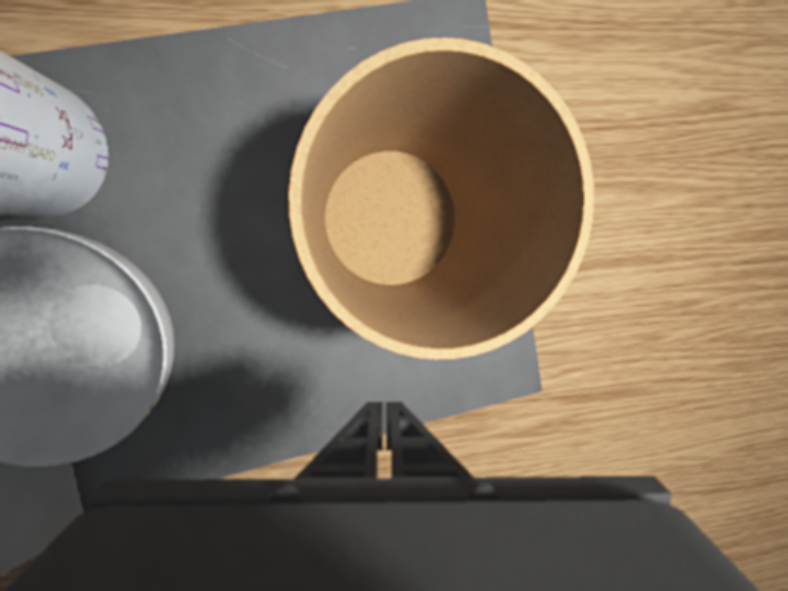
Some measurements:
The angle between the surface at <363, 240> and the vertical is 90°.
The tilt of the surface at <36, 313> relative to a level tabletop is 38°.
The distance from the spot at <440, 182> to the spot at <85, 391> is 26.8 centimeters.
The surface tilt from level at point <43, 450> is 81°.
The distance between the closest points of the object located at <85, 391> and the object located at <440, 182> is 8.7 centimeters.
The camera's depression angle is 78°.
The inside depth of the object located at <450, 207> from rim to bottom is 14.0 centimeters.
